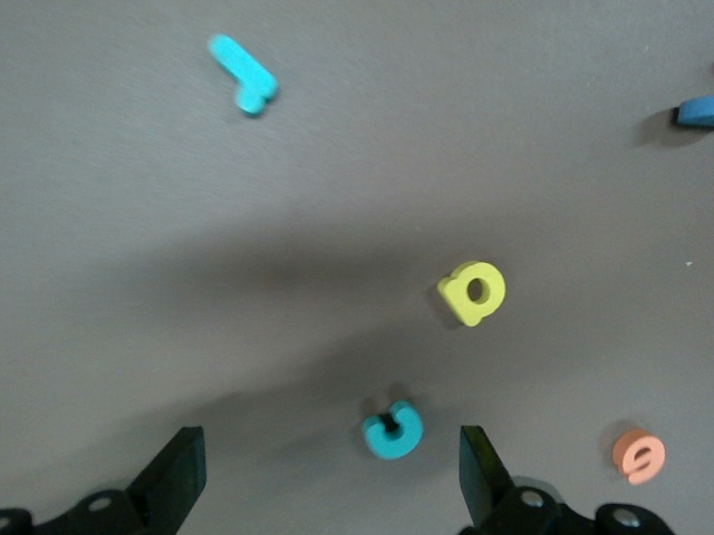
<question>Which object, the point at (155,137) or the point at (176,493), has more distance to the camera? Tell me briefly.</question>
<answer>It would be the point at (155,137).</answer>
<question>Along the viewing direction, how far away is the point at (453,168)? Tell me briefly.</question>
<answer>Estimated at 181mm.</answer>
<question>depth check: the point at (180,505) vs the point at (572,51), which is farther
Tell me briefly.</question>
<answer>The point at (572,51) is further away.</answer>
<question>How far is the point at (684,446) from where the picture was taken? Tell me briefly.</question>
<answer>I'd estimate 233mm.</answer>
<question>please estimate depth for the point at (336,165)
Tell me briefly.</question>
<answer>About 171mm.</answer>
